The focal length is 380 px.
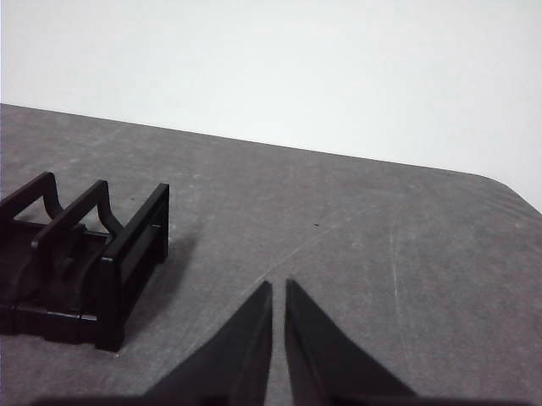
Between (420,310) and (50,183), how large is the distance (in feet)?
1.14

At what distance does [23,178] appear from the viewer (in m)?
0.47

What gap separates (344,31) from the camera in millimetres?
635

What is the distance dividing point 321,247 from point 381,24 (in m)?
0.41

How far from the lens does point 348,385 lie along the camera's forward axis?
68 mm

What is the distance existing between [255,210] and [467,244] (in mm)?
274

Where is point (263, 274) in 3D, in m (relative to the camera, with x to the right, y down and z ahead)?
(-0.014, 0.071, 0.369)

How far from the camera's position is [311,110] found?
693mm

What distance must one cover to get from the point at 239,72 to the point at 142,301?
47.5 cm

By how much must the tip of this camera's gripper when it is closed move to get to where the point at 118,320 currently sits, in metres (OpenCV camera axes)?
(-0.109, 0.051, 0.136)

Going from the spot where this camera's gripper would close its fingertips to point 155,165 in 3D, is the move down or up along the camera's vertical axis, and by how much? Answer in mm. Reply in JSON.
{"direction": "up", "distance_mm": 83}

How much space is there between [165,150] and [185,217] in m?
0.22

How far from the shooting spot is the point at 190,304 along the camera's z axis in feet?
1.05

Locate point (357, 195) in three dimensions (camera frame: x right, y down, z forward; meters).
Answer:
(0.121, -0.009, 0.576)

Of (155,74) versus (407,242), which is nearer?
(407,242)

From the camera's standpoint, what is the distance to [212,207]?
474 millimetres

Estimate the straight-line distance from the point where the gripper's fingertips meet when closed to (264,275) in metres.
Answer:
0.25

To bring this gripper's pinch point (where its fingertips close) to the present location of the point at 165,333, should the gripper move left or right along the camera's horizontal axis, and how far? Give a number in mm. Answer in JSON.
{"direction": "left", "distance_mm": 85}

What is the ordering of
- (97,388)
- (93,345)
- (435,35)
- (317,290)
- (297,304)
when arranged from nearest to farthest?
(297,304) < (97,388) < (93,345) < (317,290) < (435,35)

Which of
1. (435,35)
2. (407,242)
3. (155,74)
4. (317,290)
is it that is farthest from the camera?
(155,74)

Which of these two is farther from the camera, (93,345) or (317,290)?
(317,290)

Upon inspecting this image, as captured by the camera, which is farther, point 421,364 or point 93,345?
point 421,364

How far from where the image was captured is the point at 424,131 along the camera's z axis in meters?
0.70

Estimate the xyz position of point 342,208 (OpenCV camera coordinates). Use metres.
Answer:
(0.090, 0.009, 0.528)

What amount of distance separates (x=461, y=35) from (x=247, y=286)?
0.55m

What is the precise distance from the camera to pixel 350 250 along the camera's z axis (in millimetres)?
432

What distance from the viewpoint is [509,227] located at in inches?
21.70
